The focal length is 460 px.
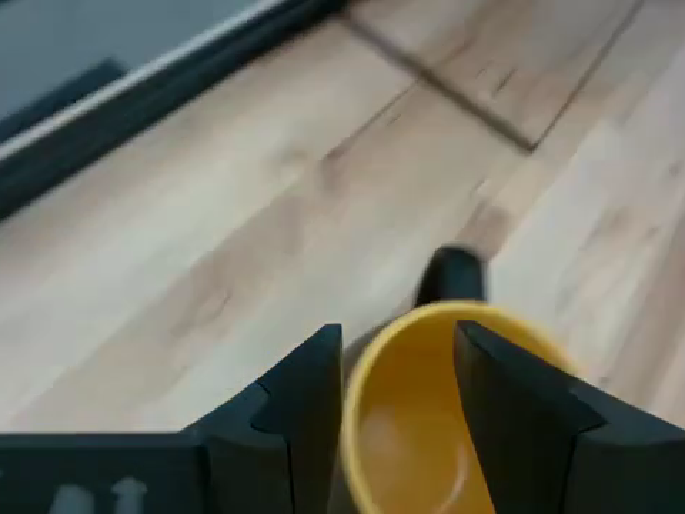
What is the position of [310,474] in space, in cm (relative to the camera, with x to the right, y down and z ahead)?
(-0.5, 3.3, 6.9)

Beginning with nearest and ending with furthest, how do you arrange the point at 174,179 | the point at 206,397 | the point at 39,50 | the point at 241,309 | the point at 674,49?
the point at 206,397 → the point at 241,309 → the point at 174,179 → the point at 39,50 → the point at 674,49

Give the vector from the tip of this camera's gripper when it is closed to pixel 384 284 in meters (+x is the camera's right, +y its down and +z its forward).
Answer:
(0.013, -0.003, 0.177)

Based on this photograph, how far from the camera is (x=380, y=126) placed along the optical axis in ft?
1.137

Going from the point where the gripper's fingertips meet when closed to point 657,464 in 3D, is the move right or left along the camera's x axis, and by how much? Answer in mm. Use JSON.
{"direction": "right", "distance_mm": 17}

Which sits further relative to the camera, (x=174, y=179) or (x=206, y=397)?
(x=174, y=179)

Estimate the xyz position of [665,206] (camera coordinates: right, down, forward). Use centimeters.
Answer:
(25.3, -4.0, 35.3)

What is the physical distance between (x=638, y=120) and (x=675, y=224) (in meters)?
0.107

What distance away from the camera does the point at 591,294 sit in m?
0.304

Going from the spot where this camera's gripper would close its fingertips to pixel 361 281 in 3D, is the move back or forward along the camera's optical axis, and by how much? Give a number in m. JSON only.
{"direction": "forward", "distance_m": 0.175}

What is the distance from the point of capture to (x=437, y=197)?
1.061 feet

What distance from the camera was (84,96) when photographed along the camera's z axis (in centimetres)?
31.8

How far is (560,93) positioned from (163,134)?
1.069ft

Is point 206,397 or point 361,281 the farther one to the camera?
point 361,281

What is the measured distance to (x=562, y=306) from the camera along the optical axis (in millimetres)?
298

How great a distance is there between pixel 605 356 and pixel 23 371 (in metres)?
0.330

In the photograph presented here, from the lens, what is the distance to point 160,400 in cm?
23.6

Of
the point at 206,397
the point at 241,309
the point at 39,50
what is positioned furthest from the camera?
the point at 39,50

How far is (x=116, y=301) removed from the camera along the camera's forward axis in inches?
10.09

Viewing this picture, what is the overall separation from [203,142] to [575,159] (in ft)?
0.931

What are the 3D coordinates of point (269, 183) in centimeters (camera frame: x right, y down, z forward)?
(-4.8, -4.9, 30.8)

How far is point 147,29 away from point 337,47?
0.148m

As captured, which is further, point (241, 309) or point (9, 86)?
point (9, 86)

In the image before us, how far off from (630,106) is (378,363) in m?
0.379

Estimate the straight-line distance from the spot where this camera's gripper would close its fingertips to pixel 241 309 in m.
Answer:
0.171

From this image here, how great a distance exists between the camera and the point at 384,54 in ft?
1.261

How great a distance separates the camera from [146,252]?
0.894 feet
